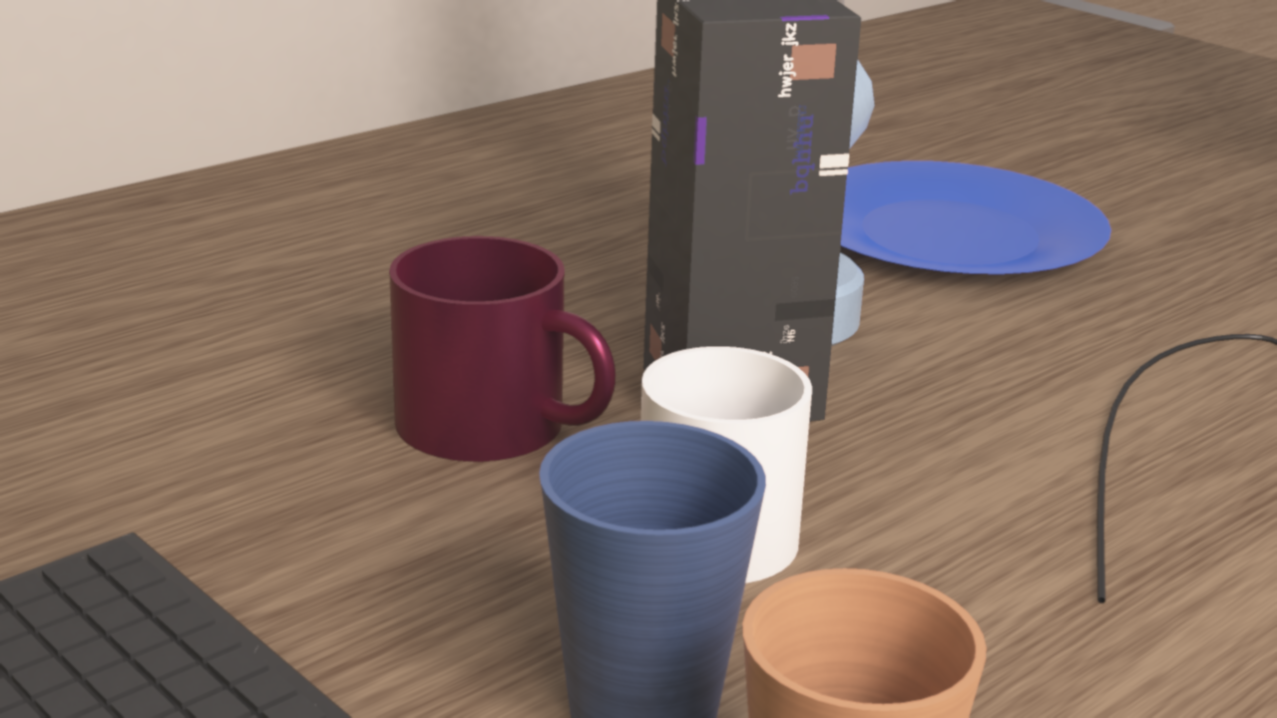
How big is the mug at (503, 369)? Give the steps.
True size ≈ 11.2 cm
Edge pixels: (499, 237), (507, 459)
Size in the image = √((507 − 499)² + (459 − 237)²) = 222 px
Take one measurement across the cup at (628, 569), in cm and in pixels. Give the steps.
True size ≈ 6.7 cm
Edge pixels: (552, 569), (747, 569)
Size in the image = 747 − 552 = 195 px
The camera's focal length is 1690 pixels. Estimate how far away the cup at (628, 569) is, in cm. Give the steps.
Depth = focal length × true size ÷ size in the image = 1690 × 6.7 ÷ 195 = 58.1 cm
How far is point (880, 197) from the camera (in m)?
1.108
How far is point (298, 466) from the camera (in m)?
0.782
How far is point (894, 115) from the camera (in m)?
1.291
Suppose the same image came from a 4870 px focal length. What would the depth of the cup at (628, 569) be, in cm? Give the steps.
Depth = focal length × true size ÷ size in the image = 4870 × 6.7 ÷ 195 = 167.3 cm
